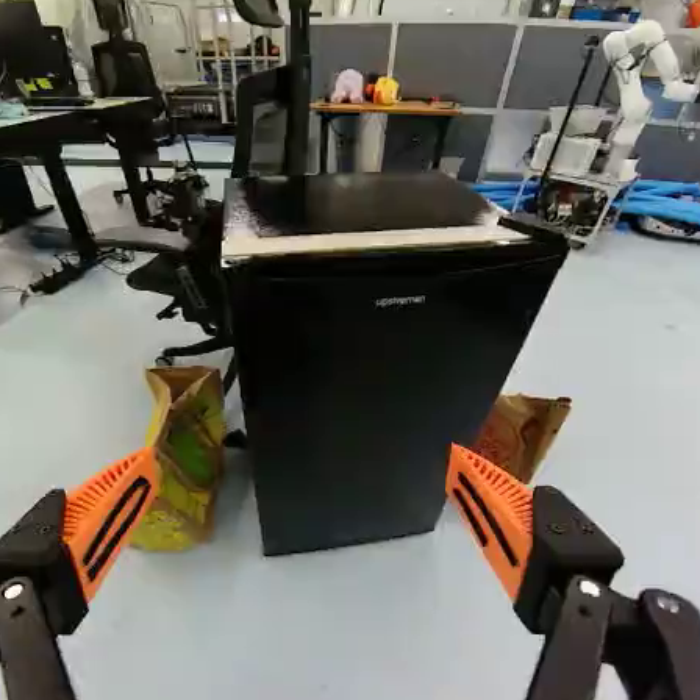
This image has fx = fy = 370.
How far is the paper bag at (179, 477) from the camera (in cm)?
96.9
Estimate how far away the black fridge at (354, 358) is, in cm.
58.1
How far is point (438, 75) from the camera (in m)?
2.616
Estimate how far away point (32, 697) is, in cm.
7.9
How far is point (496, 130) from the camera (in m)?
2.802
